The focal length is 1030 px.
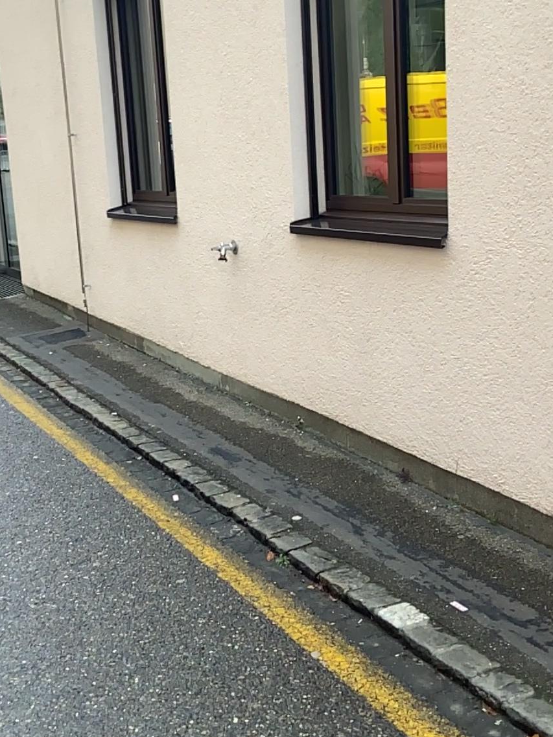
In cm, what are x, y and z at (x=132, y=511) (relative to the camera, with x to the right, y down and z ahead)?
(-59, 59, 426)

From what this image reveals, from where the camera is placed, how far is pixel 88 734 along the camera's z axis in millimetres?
2729

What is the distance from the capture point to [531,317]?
11.7 feet

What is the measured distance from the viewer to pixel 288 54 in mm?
4652

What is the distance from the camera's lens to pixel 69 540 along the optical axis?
396 cm

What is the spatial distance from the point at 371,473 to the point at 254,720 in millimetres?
1850

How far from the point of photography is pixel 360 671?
9.87ft

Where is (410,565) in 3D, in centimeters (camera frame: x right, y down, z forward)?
(46, 68, 364)

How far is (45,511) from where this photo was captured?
4.24 metres

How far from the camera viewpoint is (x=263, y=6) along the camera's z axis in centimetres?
466

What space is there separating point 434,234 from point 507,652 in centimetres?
169

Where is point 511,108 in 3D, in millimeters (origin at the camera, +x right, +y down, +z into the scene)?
(793, -877, 3451)

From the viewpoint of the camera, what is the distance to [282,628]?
10.8ft

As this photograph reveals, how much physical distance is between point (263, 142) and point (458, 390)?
1.65 m

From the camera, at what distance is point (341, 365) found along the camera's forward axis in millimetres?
4696
